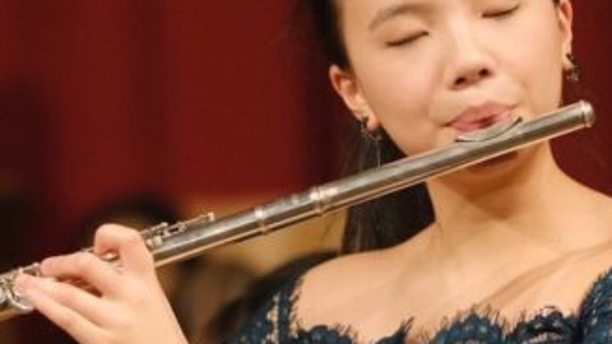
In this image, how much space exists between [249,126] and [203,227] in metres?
6.35

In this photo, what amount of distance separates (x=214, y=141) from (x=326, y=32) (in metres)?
6.08

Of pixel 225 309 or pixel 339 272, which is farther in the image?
pixel 225 309

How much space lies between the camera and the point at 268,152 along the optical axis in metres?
9.58

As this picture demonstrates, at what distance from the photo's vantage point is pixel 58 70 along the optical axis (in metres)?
9.76

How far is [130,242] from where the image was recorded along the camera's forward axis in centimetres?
300

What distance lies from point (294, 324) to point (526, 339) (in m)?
0.50

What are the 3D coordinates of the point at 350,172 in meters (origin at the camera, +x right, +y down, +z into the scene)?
(0.05, 0.00, 3.87)

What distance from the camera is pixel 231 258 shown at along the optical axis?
760 cm

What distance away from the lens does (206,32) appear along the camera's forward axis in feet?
31.4

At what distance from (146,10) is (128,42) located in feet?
0.32

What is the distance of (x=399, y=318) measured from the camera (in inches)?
137

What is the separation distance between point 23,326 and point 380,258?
600 centimetres

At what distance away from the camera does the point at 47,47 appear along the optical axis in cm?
975

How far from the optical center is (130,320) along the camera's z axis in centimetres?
296

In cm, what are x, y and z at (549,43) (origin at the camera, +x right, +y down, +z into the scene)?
(21, -11, 324)

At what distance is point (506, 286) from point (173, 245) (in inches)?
12.4

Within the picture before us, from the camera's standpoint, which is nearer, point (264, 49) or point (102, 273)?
point (102, 273)

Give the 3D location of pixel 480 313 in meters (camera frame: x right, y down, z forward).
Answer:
(0.15, 0.12, 3.30)

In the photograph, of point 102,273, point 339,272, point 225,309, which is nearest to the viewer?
point 102,273

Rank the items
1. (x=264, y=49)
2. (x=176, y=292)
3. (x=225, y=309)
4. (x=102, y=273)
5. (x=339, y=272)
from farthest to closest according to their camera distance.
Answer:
(x=264, y=49)
(x=176, y=292)
(x=225, y=309)
(x=339, y=272)
(x=102, y=273)

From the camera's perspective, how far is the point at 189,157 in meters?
9.70

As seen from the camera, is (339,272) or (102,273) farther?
(339,272)
